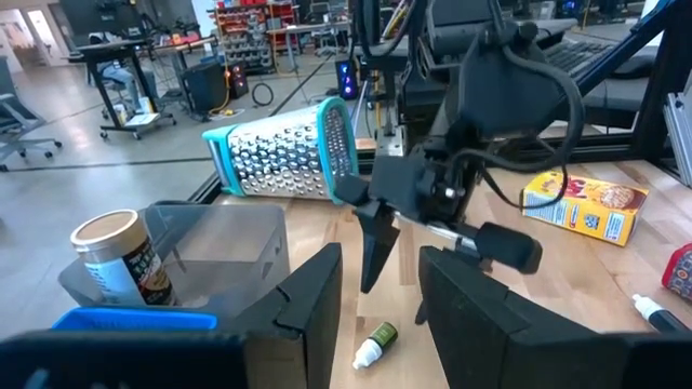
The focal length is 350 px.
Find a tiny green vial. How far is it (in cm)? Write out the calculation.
Location: (383, 336)
Endpoints: (353, 367), (394, 327)
Apparent span = √((394 − 353)² + (367 − 327)²) = 57 px
True span ≈ 4.9 cm
Depth = focal length × true span / apparent span = 350 × 4.9 / 57 = 30.1 cm
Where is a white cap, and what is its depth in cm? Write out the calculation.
Location: (369, 352)
Endpoints: (354, 367), (377, 345)
Apparent span = √((377 − 354)² + (367 − 345)²) = 32 px
True span ≈ 2.7 cm
Depth = focal length × true span / apparent span = 350 × 2.7 / 32 = 29.5 cm
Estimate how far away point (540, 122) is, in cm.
21.8
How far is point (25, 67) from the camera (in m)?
4.69
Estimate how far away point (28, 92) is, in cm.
463.5
